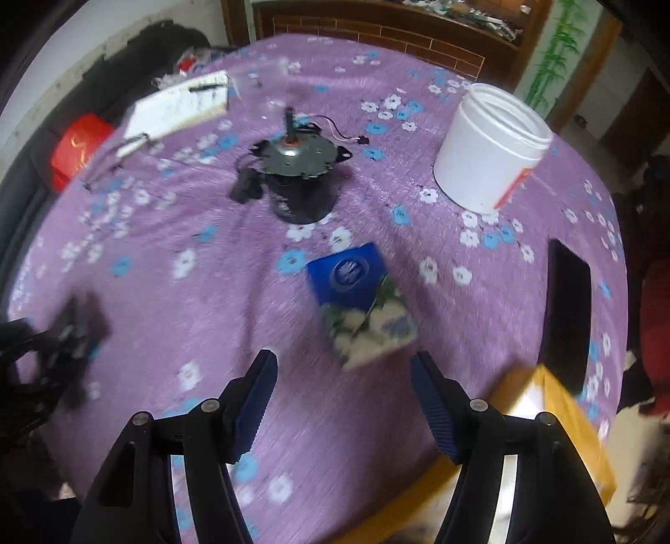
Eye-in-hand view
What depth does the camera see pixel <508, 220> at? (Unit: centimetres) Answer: 22.5 centimetres
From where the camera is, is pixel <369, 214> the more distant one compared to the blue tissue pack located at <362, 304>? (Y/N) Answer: Y
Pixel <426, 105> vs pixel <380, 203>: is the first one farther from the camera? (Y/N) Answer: Y
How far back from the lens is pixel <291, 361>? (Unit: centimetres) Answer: 17.2 centimetres
